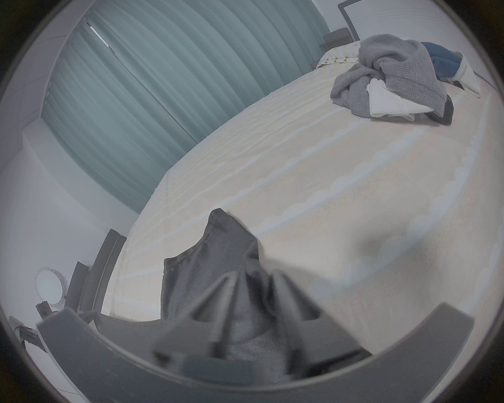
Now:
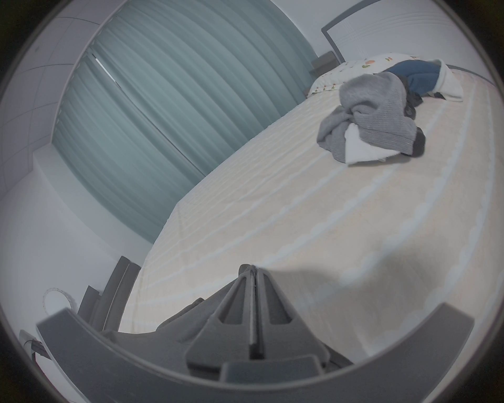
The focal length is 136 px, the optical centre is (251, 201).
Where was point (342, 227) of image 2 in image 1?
[375, 182]
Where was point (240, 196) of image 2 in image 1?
[234, 155]
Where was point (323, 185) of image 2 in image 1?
[341, 136]
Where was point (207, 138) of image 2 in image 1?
[203, 103]
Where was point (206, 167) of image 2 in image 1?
[199, 134]
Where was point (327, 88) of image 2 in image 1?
[339, 60]
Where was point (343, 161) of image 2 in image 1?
[365, 115]
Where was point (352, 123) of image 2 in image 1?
[374, 79]
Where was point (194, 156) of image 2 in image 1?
[188, 123]
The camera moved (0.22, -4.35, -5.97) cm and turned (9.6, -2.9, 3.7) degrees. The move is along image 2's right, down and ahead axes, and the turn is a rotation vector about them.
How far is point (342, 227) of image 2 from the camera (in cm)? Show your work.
Same point in image 1: (375, 182)
Lens distortion: too large to triangulate
Depth by eye ~ 15.6 cm
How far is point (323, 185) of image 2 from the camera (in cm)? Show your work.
Same point in image 1: (341, 136)
Lens distortion: too large to triangulate
Depth by eye ~ 22.7 cm
